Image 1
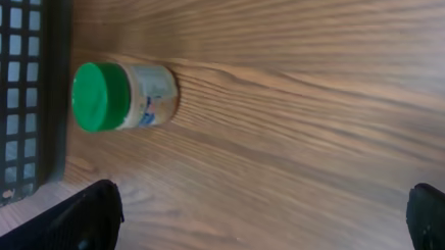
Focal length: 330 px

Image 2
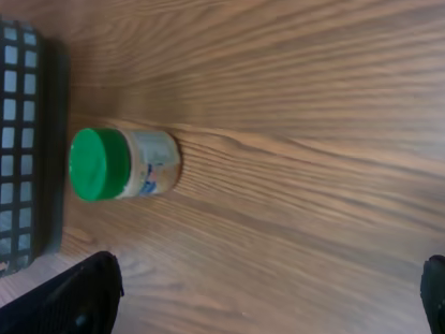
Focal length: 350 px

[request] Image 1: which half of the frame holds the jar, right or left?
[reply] left
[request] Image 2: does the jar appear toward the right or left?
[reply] left
